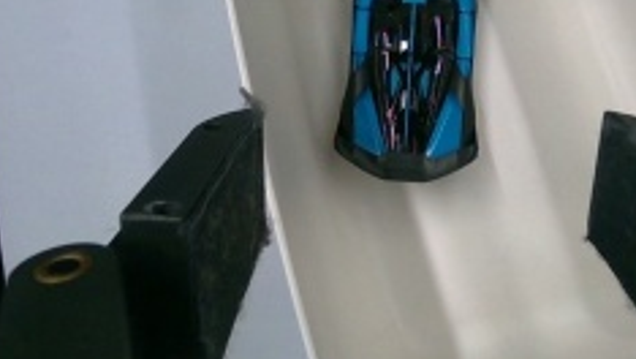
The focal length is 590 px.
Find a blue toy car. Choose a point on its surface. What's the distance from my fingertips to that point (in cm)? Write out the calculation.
Where the fingertips would meet: pixel (418, 140), depth ≈ 11.2 cm
Blue toy car: pixel (411, 47), depth ≈ 29.5 cm
Forward = object depth − fingertip depth = 29.5 − 11.2 = 18.3 cm
Right of the fingertips ≈ 1.1 cm
Down from the fingertips ≈ -3.5 cm
Straight-line distance = √(forward² + right² + down²) = √(18.3² + 1.1² + (-3.5)²) = 18.7 cm
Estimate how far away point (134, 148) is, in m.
0.32
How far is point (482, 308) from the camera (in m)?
0.29
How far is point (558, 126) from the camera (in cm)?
31.2
